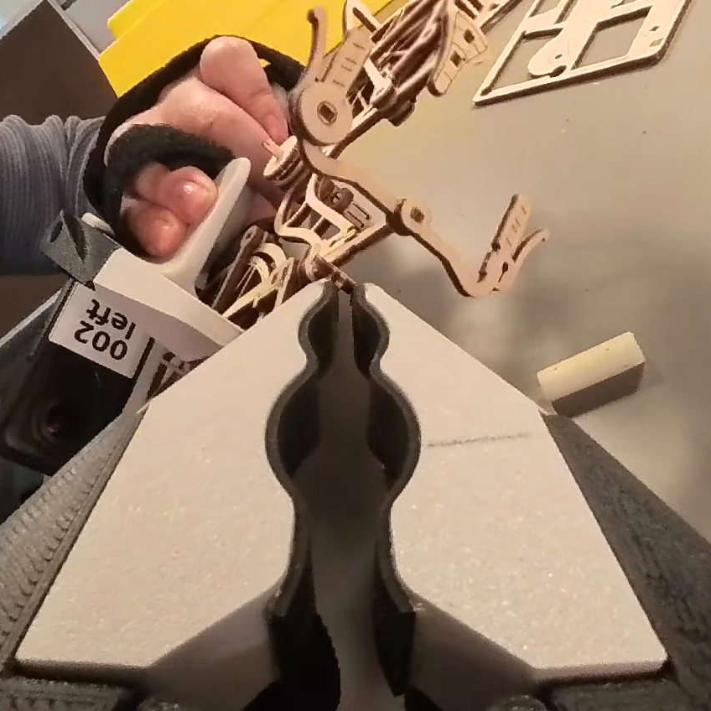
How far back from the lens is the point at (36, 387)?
Maybe 11.4 in.
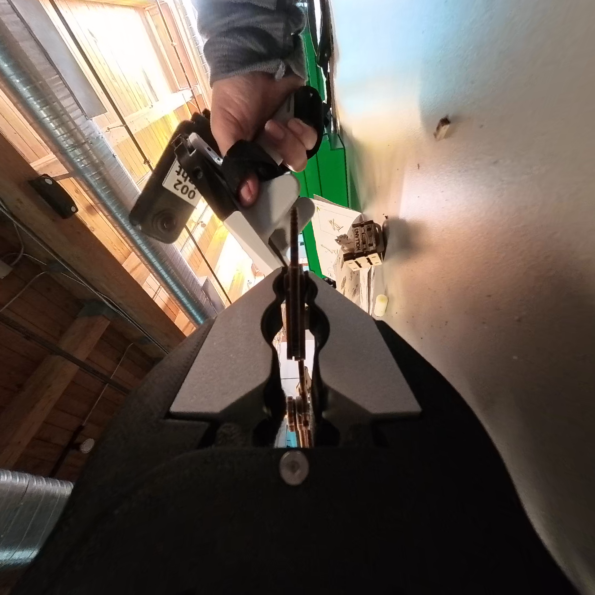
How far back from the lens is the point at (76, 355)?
Maybe 90.7 in.
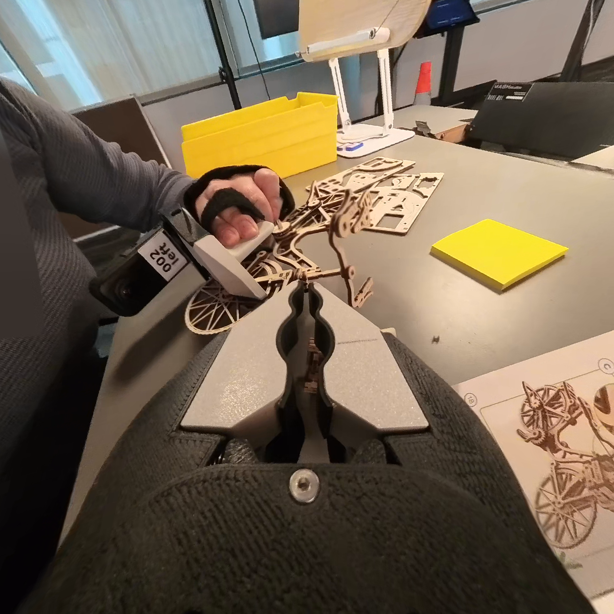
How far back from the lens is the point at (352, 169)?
Maybe 18.3 in.
